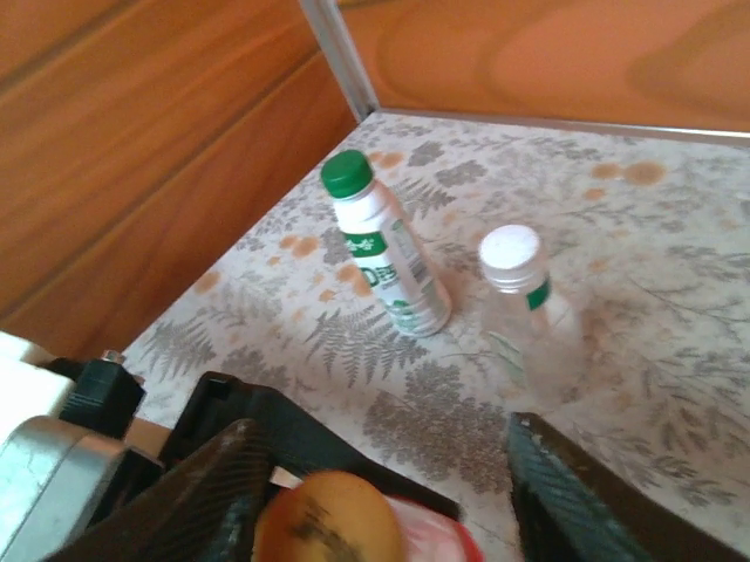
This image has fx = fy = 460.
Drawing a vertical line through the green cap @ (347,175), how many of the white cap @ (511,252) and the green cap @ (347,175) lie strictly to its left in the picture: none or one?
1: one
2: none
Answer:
2
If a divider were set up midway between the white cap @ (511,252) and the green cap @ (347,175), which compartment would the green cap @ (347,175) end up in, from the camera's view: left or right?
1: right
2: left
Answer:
2
